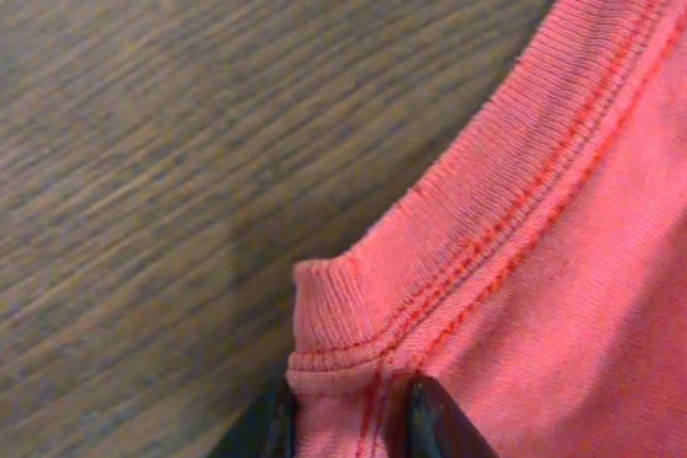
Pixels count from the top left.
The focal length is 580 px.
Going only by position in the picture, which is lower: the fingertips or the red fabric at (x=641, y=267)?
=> The fingertips are lower in the picture.
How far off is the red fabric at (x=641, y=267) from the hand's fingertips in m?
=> Right now, the red fabric is 0.056 meters from the gripper tips.
